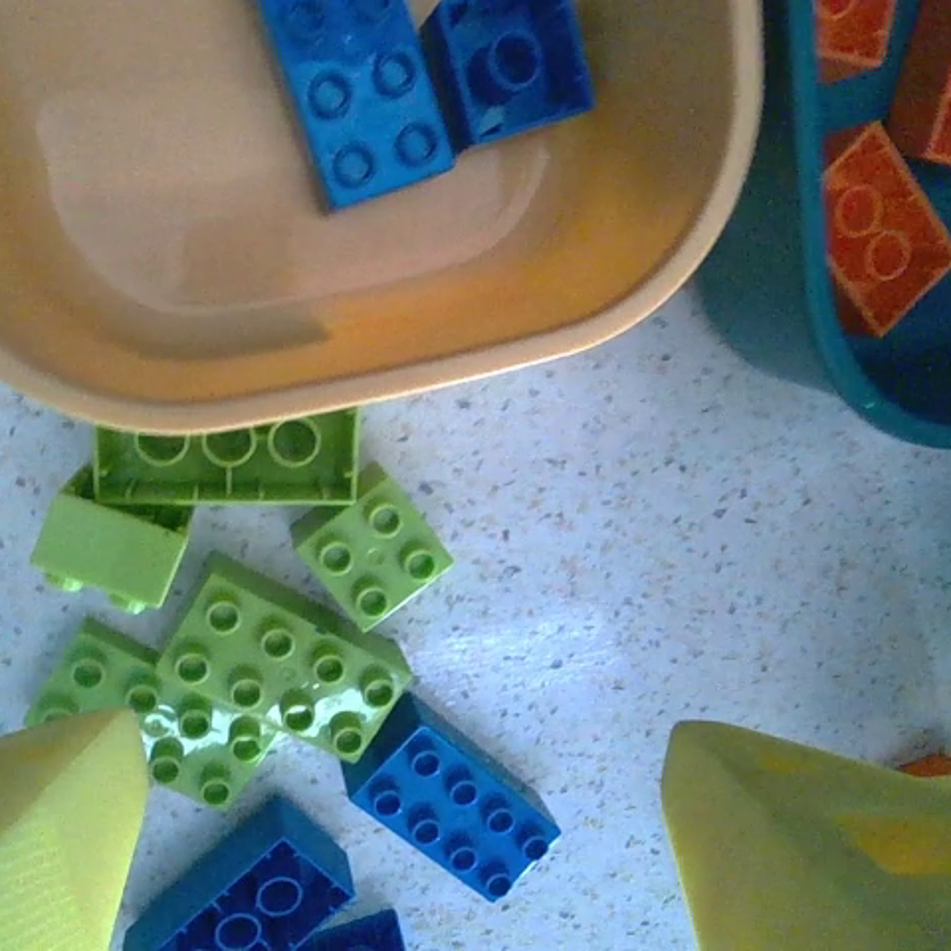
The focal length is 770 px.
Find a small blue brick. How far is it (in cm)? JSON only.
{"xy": [424, 781], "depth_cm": 22.4}
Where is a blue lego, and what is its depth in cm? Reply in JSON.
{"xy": [349, 58], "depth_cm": 17.2}
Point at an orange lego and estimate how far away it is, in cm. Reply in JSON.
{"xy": [892, 248], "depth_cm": 20.9}
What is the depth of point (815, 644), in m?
0.265
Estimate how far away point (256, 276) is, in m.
0.198
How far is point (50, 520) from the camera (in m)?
0.175
